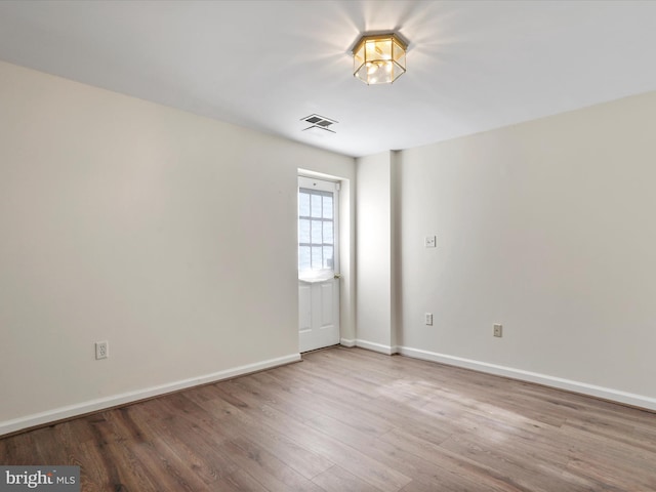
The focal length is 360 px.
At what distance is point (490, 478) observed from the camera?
1.81 m

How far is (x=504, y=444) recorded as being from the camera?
6.97 ft

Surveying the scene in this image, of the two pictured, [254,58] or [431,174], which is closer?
[254,58]

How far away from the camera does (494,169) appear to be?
134 inches

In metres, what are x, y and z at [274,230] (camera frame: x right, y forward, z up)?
(-0.54, 3.61, 0.16)

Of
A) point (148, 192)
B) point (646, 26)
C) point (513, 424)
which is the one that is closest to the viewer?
point (646, 26)

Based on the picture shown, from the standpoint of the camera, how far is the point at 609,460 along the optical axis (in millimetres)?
1963

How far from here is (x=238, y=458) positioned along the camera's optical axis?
6.51ft

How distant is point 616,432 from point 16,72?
4.39 m

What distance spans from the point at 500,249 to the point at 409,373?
144 cm

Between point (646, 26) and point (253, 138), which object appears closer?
point (646, 26)

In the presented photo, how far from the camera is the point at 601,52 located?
209cm

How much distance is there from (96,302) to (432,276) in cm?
303

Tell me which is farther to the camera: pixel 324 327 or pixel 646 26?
pixel 324 327

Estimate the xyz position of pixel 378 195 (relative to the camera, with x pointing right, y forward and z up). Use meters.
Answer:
(0.59, 4.20, 0.59)

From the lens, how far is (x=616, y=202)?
108 inches

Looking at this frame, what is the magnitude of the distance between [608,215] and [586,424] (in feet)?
5.02

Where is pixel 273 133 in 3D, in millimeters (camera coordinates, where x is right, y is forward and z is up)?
(-539, 3555, 1102)

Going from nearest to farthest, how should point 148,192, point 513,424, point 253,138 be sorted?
point 513,424 → point 148,192 → point 253,138

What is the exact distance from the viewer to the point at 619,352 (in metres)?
2.73

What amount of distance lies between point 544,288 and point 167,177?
3279mm

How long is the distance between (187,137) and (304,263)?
1.81 m

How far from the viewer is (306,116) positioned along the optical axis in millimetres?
3074
